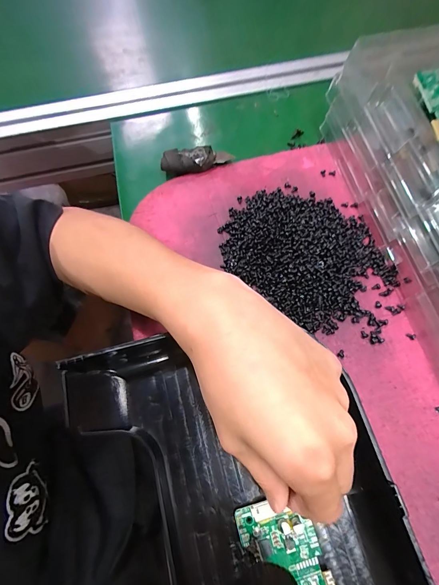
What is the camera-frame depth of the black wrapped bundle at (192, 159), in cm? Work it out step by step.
Edges: (160, 168), (233, 156)
Actual size across the view: about 7.3 cm
Size in pixels = sqrt((233 - 160)^2 + (168 - 156)^2) = 74 px
Focal length: about 300 px
Distance = focal length * actual size / size in pixels = 300 * 7.3 / 74 = 29.6 cm
